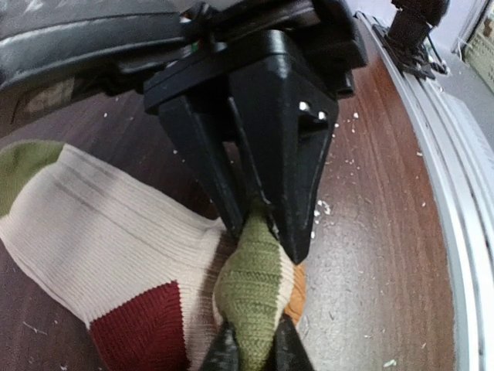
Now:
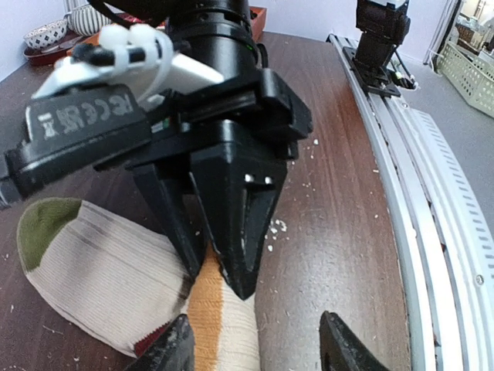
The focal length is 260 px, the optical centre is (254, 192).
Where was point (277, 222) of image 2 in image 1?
[319, 203]
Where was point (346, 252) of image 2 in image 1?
[396, 243]
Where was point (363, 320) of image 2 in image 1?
[413, 325]
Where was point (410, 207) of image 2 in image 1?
[455, 197]
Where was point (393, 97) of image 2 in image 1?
[428, 80]
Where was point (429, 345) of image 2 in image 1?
[474, 355]
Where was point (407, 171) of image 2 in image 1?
[449, 157]
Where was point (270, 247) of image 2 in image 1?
[312, 233]
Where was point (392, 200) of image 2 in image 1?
[438, 188]
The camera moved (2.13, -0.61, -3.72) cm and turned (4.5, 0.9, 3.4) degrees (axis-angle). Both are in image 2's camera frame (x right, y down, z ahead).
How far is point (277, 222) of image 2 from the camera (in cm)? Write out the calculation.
Match in image 1: (319, 203)
Lens distortion: small
Without the rotation = (319, 203) rotated by (-4.5, -0.9, -3.4) degrees = (316, 220)
Parallax in x = 316 − 277 = 39 px
Pixels from centre = 316 − 254 = 62 px
Depth = (focal length × move right − pixels from centre × move ahead) / parallax = (260 × 2.13 − 62 × (-3.72)) / 39 = (553.8 − (-230.64)) / 39 = 784.44 / 39 = 20.1 cm
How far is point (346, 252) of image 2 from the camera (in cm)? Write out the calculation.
Match in image 1: (396, 243)
Lens distortion: too large to triangulate
Depth by eye ≈ 18.1 cm
